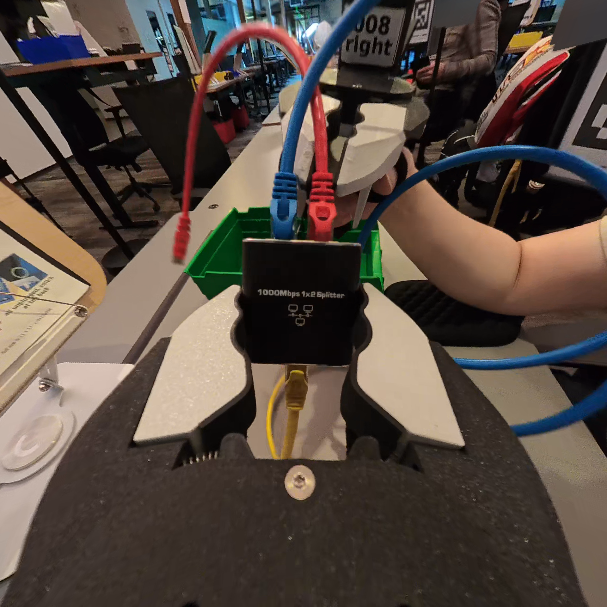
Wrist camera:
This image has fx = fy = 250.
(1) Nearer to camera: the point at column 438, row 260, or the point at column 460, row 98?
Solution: The point at column 438, row 260.
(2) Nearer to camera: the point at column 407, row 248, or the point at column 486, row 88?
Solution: The point at column 407, row 248.
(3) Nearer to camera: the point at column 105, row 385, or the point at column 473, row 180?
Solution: The point at column 105, row 385.
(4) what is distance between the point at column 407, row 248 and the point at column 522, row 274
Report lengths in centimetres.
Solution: 15.2 cm.
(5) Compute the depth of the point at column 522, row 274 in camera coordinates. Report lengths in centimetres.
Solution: 32.5 cm.
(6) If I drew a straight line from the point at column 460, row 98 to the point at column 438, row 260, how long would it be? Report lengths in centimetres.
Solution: 189.3 cm.
